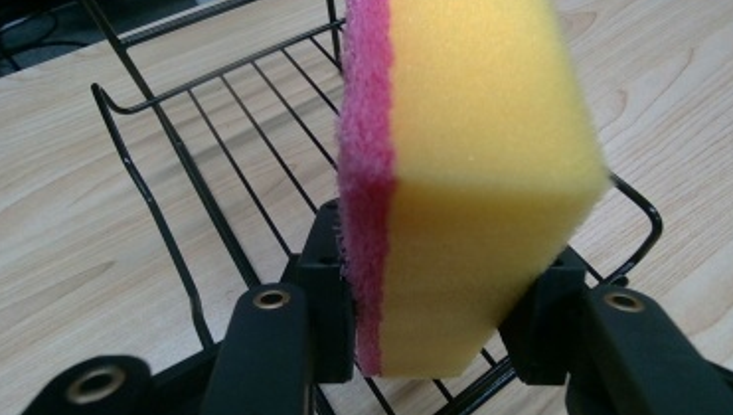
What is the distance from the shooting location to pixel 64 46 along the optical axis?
1.380 m

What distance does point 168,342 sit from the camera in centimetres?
18.2

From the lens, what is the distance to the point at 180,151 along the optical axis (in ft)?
0.760

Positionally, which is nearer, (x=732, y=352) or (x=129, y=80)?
(x=732, y=352)

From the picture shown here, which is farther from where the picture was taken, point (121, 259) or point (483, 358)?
point (121, 259)

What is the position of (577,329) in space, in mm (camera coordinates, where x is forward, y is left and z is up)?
(73, -37, -21)

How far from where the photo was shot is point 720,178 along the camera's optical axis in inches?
8.26

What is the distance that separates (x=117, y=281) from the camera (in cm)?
19.9

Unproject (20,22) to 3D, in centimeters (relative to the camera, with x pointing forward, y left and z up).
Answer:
(145.4, 114.8, 61.5)

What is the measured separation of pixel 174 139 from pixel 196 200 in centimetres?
3.6

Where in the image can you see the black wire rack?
(198, 174)

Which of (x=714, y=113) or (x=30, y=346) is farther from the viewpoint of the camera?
(x=714, y=113)

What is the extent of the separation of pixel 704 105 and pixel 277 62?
0.838 feet

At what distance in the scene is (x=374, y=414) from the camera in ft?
0.534

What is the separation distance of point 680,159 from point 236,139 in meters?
0.239

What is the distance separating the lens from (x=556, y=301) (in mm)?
74

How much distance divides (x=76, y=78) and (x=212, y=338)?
0.210m

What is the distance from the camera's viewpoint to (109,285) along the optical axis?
19.9cm
